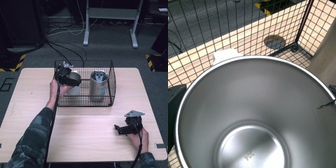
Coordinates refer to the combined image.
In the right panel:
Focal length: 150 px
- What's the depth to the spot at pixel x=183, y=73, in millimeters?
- It's roughly 289 mm from the lens.
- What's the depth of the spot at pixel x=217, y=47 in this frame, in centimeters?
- I'd estimate 33.4 cm.
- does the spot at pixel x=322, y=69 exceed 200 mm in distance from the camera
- no
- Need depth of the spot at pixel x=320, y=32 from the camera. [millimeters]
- It's about 370 mm away.
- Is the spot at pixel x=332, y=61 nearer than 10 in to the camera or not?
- yes
